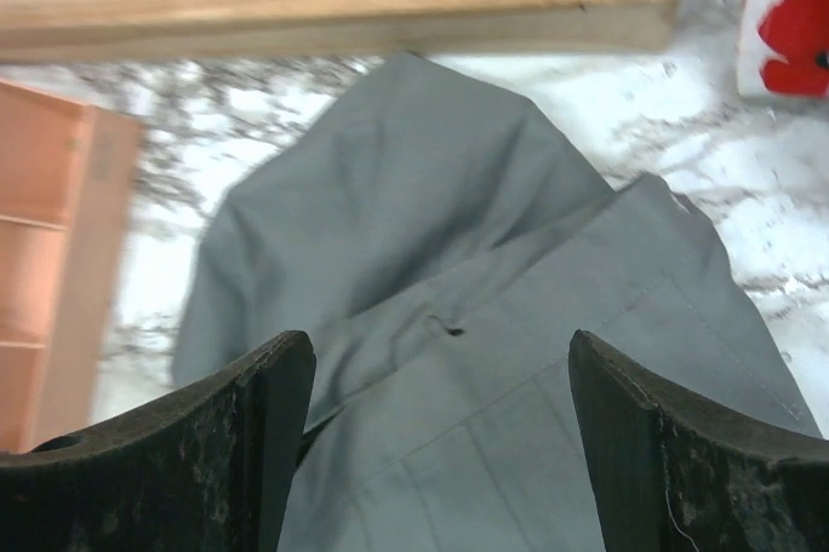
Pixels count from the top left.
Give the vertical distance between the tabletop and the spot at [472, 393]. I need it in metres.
0.064 m
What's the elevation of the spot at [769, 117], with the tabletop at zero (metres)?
0.000 m
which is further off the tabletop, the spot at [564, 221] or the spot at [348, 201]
the spot at [348, 201]
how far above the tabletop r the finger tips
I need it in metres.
0.161 m
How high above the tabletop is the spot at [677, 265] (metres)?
0.061 m
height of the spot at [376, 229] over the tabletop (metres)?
0.044 m
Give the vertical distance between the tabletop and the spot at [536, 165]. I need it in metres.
0.027 m
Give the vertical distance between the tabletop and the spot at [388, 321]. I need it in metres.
0.046 m
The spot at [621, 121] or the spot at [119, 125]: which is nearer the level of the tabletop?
the spot at [621, 121]
